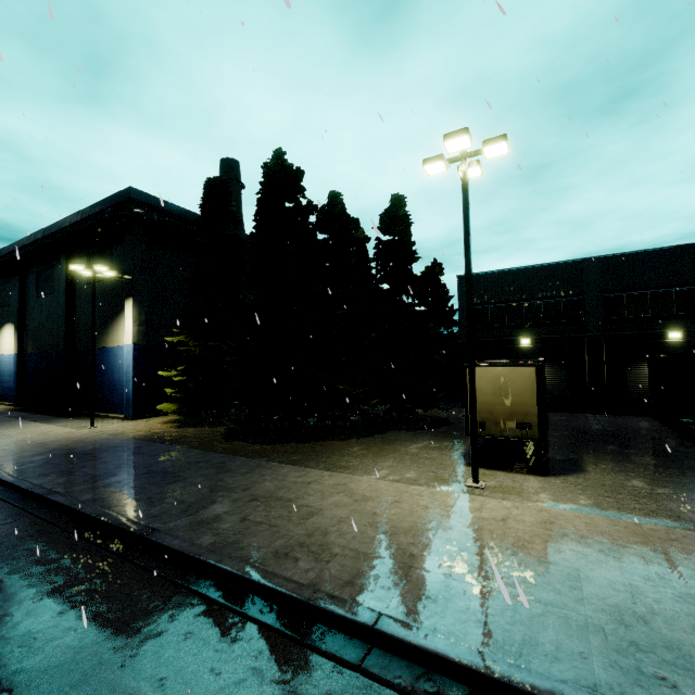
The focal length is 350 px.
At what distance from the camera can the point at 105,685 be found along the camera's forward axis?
418 cm

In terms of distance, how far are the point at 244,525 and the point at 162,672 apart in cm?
335

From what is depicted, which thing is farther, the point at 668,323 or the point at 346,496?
the point at 668,323

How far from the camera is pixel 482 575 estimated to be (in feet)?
18.8

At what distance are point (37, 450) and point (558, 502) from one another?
19.9 m

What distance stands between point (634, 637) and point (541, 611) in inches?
40.5

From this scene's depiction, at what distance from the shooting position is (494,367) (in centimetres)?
1155

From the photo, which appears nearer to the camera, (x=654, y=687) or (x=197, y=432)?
(x=654, y=687)

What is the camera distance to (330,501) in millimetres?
8898

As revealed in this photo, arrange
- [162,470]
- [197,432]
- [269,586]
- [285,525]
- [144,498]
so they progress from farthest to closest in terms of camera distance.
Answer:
[197,432], [162,470], [144,498], [285,525], [269,586]

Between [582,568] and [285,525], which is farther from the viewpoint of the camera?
[285,525]

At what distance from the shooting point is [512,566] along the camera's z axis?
5945 millimetres

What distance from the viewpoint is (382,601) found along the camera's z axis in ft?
16.9

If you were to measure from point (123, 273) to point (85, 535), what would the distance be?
904 inches

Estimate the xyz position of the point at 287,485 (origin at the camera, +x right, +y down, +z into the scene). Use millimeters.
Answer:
(-1745, 4009, 10062)

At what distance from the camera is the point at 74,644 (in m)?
4.81

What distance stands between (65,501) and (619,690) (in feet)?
38.6

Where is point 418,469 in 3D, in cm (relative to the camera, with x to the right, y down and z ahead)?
(242, 415, 1180)

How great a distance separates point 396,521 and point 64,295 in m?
33.8

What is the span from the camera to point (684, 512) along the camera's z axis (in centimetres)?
822

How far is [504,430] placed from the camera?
11359 mm

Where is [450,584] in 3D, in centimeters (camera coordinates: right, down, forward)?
(162, 375, 550)

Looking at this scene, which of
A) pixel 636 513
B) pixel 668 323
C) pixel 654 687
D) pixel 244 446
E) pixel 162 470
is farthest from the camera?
pixel 668 323
